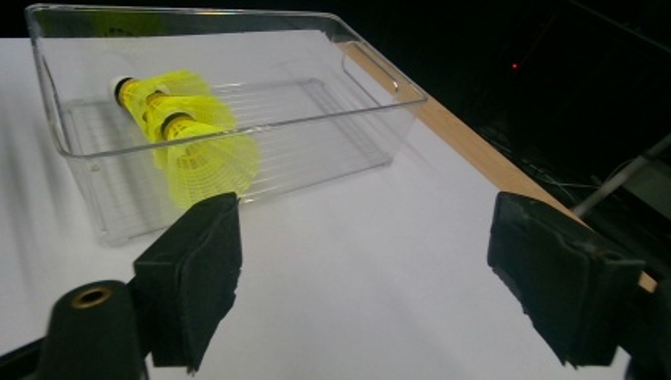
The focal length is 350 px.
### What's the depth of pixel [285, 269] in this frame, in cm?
24 centimeters

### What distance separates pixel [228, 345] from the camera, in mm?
195 millimeters

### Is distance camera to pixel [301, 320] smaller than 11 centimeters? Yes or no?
no

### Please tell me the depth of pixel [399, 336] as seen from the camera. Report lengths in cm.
23 centimeters

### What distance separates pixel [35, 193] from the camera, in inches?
9 inches

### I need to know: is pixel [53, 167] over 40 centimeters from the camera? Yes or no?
no

